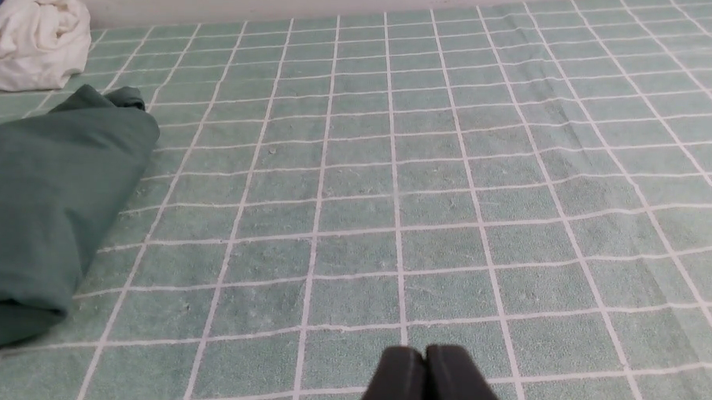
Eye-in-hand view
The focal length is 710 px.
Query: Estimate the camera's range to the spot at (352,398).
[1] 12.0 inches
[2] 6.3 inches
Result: [1]
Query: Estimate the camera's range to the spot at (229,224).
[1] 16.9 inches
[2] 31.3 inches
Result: [1]
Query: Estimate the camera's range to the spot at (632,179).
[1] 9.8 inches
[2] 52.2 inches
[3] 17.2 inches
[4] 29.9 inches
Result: [3]
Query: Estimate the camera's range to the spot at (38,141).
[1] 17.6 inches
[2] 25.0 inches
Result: [1]
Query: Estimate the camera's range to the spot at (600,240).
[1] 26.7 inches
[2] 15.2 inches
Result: [2]
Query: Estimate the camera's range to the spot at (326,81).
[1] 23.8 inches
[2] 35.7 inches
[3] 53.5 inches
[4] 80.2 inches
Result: [1]
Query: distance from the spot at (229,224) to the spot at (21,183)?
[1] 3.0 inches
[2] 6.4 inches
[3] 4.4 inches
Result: [3]
